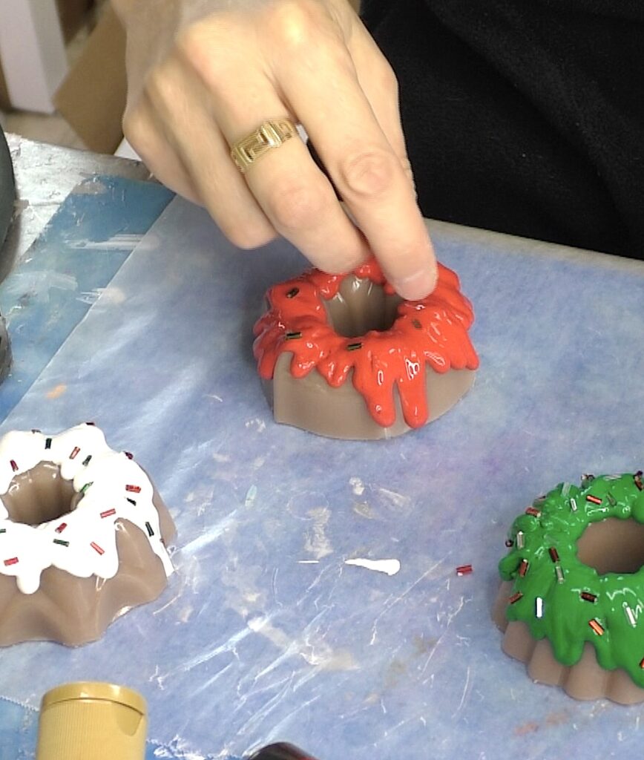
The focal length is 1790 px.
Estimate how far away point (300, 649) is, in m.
0.574
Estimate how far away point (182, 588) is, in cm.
59.2
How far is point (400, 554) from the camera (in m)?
0.598
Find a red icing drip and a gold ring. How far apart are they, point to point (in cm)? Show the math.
Red icing drip: pixel (377, 347), depth ≈ 62.0 cm
Gold ring: pixel (261, 142), depth ≈ 55.4 cm
Difference in the image plane ≈ 7.3 cm
Depth difference = 62.0 − 55.4 = 6.6 cm
Straight-line distance = √(difference in the image plane² + depth difference²) = √(7.3² + 6.6²) = 9.8 cm
